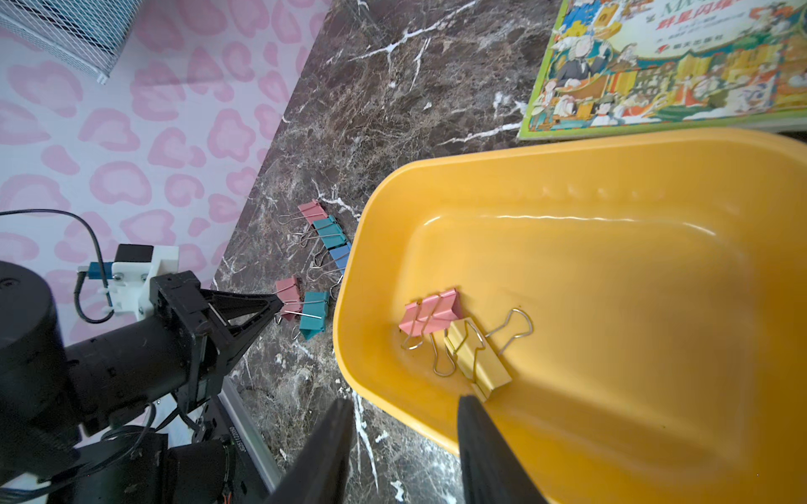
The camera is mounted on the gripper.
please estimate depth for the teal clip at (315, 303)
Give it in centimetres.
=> The camera is 33.2 centimetres from the teal clip at (315, 303).
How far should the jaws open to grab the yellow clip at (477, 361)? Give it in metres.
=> I'd say 0.027 metres.
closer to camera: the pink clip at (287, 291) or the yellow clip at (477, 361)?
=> The yellow clip is nearer.
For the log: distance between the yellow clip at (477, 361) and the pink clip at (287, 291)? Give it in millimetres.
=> Around 268 millimetres.
